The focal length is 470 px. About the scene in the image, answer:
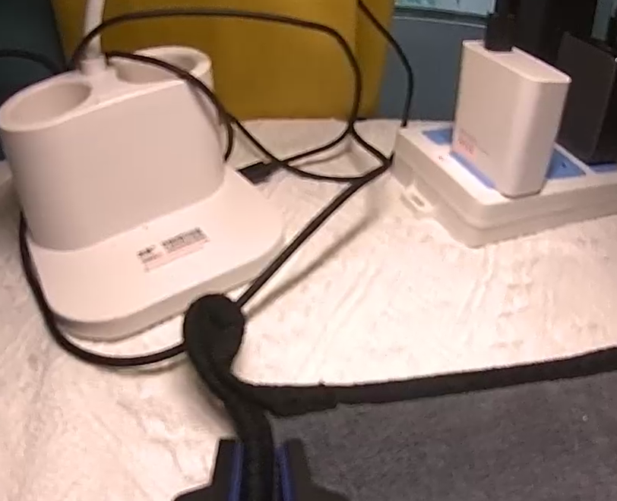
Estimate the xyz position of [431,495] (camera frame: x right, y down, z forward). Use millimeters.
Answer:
(34, 63, 109)

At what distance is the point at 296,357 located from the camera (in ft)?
0.501

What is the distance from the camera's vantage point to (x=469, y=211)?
7.87 inches

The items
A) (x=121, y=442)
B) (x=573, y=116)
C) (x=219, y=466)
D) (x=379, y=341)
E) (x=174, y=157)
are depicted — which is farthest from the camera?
(x=573, y=116)

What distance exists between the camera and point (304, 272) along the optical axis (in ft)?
0.603

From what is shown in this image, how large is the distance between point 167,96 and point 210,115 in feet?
0.081

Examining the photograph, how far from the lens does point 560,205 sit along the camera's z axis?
21.2cm

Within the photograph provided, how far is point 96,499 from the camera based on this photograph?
0.359 feet

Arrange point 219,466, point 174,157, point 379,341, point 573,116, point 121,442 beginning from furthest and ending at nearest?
point 573,116 > point 174,157 > point 379,341 > point 121,442 > point 219,466

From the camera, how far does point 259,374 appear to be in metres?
0.146

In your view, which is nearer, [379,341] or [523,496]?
[523,496]

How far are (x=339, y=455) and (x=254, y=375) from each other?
4.2cm

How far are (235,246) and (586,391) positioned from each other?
0.143 meters

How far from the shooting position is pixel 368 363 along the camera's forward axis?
0.500 ft

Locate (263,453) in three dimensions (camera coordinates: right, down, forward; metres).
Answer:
(-0.011, 0.052, 0.112)

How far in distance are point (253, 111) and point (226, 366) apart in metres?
0.171

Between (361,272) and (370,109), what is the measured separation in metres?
0.120

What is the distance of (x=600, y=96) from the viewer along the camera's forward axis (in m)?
0.204

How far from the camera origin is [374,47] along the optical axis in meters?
0.229

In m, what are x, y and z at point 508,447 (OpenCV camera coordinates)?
(0.061, 0.055, 0.120)

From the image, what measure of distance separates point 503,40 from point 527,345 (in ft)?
0.420

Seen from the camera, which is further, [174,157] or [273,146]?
[273,146]

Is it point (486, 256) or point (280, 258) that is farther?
point (486, 256)
